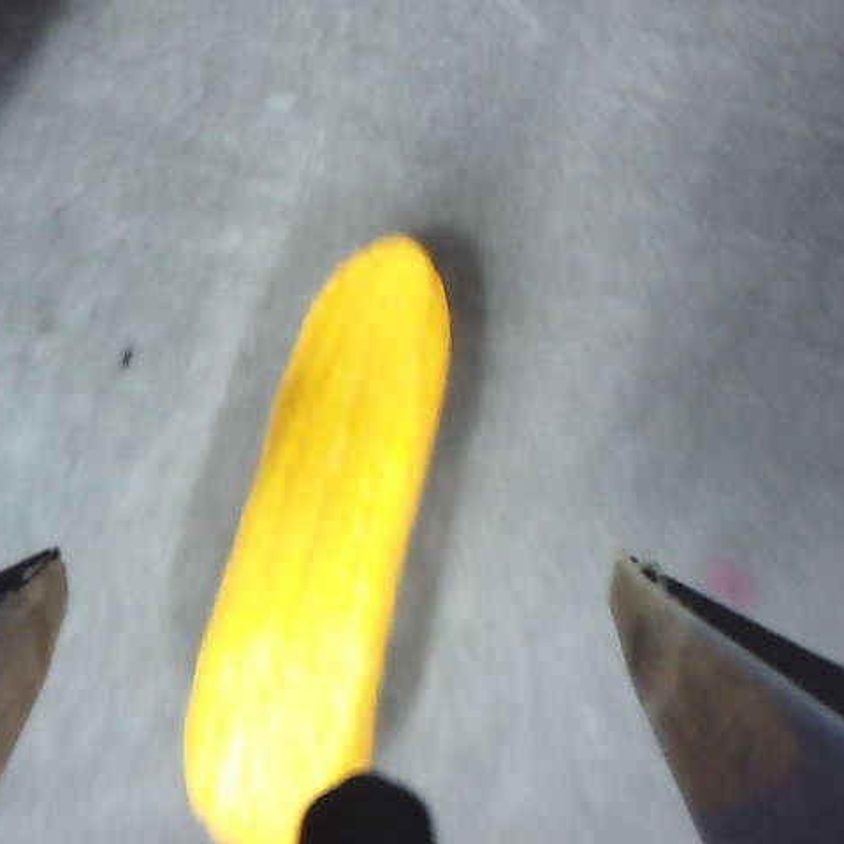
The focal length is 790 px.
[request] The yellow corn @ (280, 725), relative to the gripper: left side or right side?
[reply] To reach the yellow corn @ (280, 725), the hand has to go left.
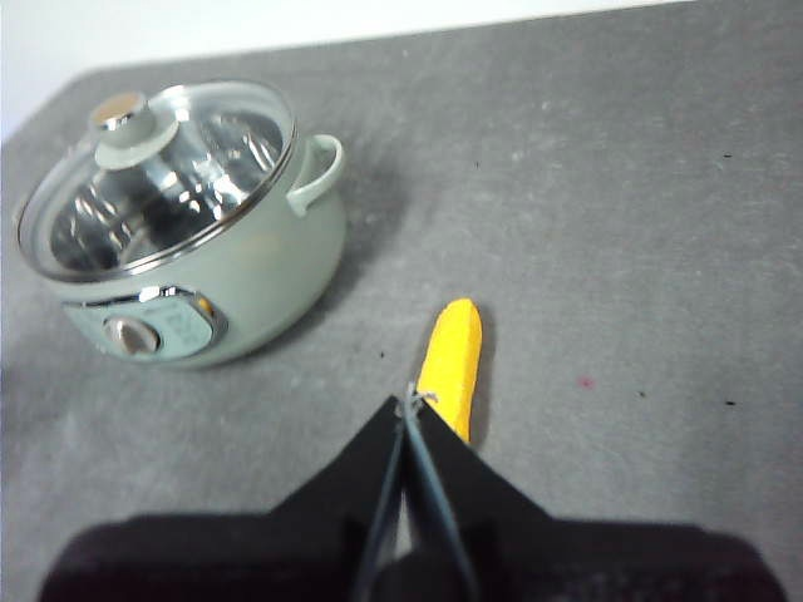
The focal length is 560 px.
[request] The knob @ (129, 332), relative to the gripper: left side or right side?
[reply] To reach the knob @ (129, 332), the hand has to go left.
